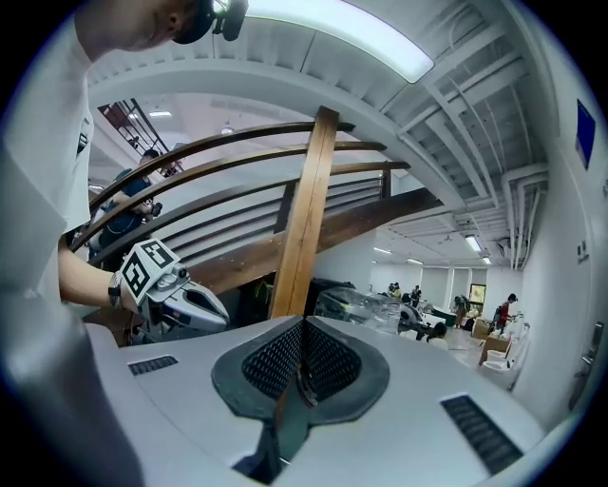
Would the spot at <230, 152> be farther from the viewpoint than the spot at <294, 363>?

Yes.

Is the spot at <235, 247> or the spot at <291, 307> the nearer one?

Going with the spot at <291, 307>.

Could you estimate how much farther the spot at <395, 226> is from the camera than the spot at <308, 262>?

Looks like 242 cm.

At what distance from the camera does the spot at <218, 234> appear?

It's roughly 183 cm from the lens.

